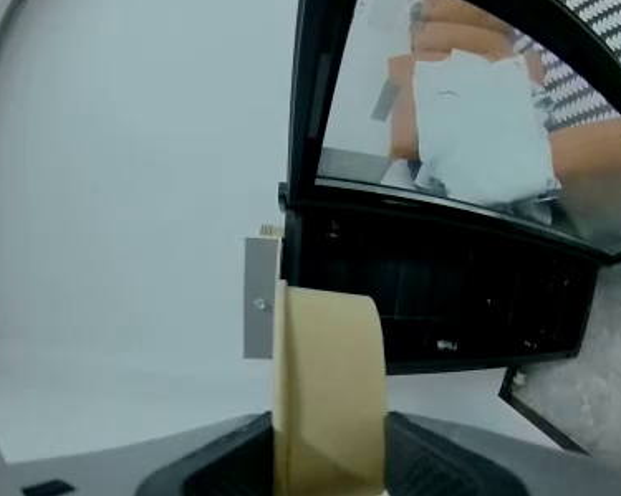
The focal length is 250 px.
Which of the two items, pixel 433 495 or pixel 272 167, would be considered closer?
pixel 433 495

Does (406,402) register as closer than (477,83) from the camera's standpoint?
No

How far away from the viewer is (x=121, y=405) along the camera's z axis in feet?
2.178

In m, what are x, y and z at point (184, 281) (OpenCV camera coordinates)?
(-0.394, 0.096, 0.740)

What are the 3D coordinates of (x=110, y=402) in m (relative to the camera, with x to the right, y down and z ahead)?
(-0.738, 0.513, 0.660)

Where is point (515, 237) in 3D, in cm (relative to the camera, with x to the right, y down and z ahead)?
(45.0, -4.2, 45.8)

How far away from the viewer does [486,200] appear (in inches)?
18.90

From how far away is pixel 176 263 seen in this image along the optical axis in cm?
73.8

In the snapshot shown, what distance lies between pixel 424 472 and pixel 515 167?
0.609 m

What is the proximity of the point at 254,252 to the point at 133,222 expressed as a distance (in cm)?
54.7

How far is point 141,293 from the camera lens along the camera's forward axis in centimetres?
72.4

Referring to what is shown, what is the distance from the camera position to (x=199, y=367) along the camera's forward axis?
734 mm

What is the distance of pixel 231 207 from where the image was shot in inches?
29.65

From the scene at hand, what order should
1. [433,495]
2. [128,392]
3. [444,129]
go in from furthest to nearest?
[128,392], [444,129], [433,495]

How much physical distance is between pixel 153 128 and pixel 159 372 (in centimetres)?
79.6

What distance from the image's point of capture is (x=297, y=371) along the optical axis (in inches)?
3.67

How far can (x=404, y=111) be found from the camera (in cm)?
67.5

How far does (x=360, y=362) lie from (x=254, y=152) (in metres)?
0.764

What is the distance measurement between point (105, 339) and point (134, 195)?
497 millimetres

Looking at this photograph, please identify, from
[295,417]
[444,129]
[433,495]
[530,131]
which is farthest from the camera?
[444,129]

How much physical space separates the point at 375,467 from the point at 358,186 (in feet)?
1.283

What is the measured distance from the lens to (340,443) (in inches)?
3.18

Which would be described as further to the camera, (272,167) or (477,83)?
(272,167)
